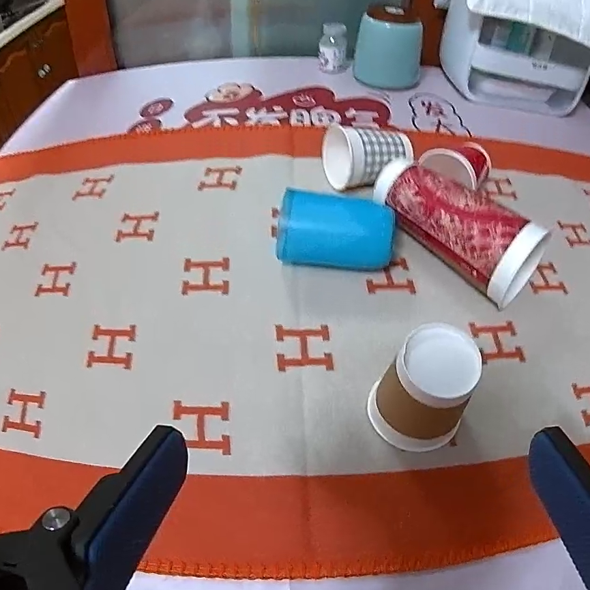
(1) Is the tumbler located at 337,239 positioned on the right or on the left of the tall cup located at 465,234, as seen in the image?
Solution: Left.
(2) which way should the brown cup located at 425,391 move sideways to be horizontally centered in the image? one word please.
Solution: Left.
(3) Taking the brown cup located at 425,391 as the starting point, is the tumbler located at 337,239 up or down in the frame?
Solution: Up.
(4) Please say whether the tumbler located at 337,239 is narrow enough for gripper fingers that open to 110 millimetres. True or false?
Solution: True.
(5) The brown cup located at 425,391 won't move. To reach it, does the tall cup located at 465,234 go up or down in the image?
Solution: Down.
